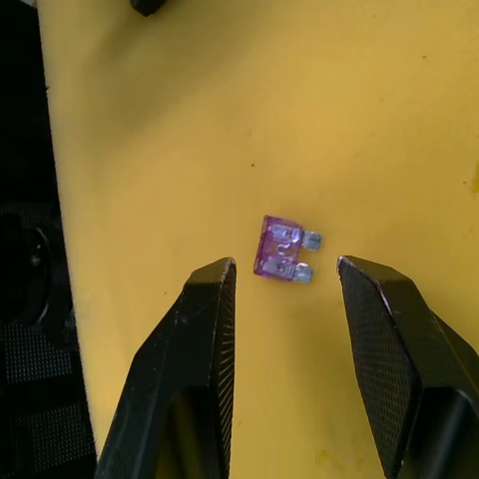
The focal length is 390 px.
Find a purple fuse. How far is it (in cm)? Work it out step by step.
Position in the image: (280, 250)
Edges: (282, 279), (294, 222)
Size in pixels = √((294 - 282)² + (279 - 222)²) = 58 px
Physical size ≈ 1.7 cm
Distance from the camera = focal length · physical size / size in pixels = 390 · 1.7 / 58 = 11.4 cm
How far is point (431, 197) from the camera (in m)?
0.099
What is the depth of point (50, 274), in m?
0.280
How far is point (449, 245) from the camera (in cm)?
9.5
